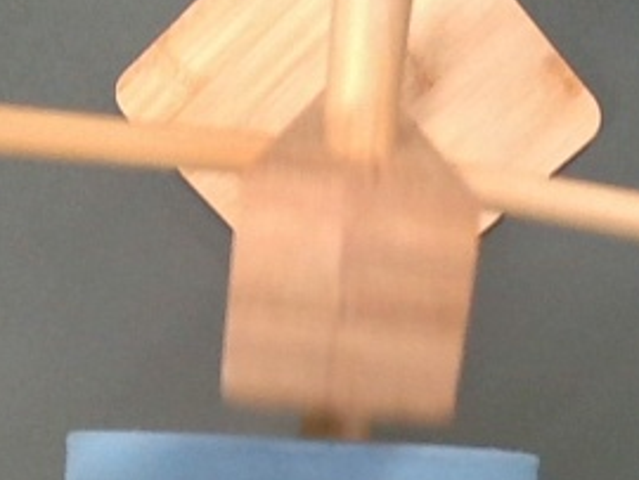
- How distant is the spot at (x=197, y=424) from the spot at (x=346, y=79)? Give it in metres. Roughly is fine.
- 0.37 metres.
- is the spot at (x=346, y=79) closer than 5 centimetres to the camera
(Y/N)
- N.
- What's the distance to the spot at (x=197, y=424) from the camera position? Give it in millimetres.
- 456 millimetres.
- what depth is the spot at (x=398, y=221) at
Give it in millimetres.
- 90 millimetres.
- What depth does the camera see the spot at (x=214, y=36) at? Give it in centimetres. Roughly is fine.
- 41 centimetres.
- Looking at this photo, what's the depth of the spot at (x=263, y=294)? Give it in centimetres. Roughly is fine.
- 9 centimetres.
